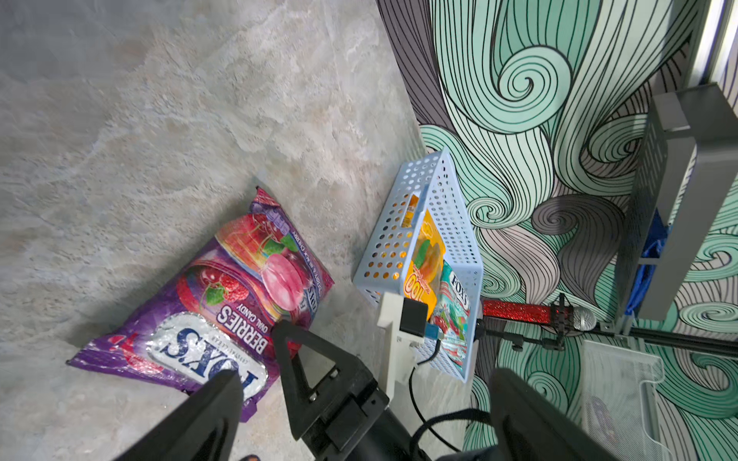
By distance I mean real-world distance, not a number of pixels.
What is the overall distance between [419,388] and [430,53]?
59.8 cm

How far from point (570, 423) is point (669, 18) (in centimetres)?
52.2

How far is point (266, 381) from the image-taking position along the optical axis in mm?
218

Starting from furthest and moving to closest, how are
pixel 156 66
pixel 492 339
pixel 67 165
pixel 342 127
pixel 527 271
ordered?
pixel 492 339 > pixel 527 271 > pixel 342 127 > pixel 156 66 > pixel 67 165

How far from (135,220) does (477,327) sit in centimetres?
69.0

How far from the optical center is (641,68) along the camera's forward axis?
1.222 ft

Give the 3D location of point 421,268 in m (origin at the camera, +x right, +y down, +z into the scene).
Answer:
(0.083, 0.047, 0.382)

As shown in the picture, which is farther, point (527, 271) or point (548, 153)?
point (527, 271)

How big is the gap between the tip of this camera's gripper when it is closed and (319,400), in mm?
126

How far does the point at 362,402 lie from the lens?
0.659 ft

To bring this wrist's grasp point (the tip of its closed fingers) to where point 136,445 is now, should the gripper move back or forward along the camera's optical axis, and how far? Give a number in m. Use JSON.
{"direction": "back", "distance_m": 0.033}

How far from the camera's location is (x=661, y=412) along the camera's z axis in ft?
2.25

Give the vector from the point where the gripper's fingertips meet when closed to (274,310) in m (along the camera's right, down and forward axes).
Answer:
(-0.077, 0.010, 0.124)

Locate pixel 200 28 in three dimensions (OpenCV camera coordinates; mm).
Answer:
(-131, -154, 206)

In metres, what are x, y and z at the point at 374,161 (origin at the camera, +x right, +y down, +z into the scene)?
(0.015, -0.104, 0.398)

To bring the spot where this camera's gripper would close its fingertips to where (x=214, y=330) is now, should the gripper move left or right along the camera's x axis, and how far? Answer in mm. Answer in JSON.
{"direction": "left", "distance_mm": 107}

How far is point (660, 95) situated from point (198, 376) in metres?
0.61

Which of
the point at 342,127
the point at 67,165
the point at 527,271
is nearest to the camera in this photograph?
the point at 67,165

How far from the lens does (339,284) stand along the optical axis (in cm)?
33.4

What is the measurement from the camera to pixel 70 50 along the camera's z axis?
15.1cm

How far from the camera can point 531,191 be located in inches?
23.36

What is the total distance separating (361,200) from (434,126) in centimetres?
30.0

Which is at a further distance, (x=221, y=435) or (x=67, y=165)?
(x=67, y=165)

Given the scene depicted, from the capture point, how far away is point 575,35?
374 millimetres

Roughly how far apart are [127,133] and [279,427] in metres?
0.27

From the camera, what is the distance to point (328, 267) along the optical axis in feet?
1.04

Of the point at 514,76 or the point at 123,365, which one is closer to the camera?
the point at 123,365
